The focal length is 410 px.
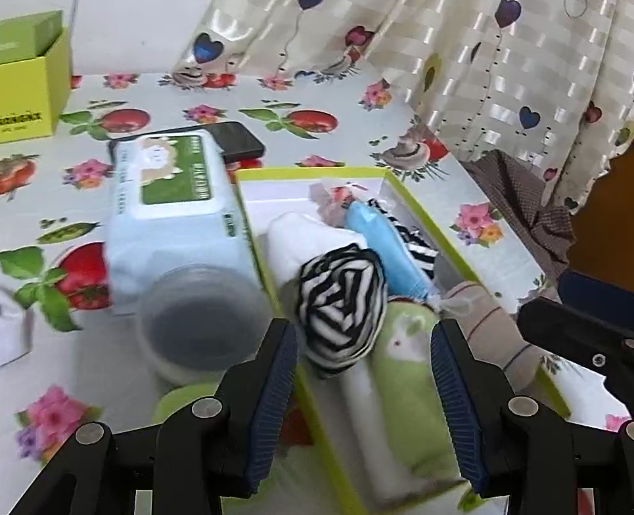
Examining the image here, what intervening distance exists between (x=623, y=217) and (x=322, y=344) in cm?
93.4

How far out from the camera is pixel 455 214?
0.40 metres

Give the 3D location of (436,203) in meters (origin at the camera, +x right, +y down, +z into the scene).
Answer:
(0.126, -0.057, 0.411)

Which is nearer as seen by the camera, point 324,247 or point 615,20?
point 324,247

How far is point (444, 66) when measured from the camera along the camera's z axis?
592 mm

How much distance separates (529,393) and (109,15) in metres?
0.66

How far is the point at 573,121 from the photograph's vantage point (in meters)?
0.70

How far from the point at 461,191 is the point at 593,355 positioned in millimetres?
315

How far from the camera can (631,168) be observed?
73.4cm

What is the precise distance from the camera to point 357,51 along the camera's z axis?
58.2 centimetres

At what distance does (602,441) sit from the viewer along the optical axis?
0.06 m

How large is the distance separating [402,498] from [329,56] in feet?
1.99

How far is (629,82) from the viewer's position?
598mm

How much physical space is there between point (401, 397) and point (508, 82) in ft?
2.41

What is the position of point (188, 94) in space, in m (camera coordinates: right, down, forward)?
(-0.186, -0.225, 0.516)

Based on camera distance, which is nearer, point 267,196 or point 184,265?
point 184,265

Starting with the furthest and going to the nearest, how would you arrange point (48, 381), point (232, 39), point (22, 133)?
point (232, 39)
point (22, 133)
point (48, 381)

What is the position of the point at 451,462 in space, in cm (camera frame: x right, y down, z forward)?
(6.1, 9.8, 16.6)

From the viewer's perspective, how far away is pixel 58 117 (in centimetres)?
40.0

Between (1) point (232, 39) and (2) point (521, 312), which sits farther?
(1) point (232, 39)

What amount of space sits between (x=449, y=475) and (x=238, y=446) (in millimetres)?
139

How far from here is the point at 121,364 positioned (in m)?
0.22

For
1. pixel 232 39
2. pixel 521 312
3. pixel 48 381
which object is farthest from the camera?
pixel 232 39
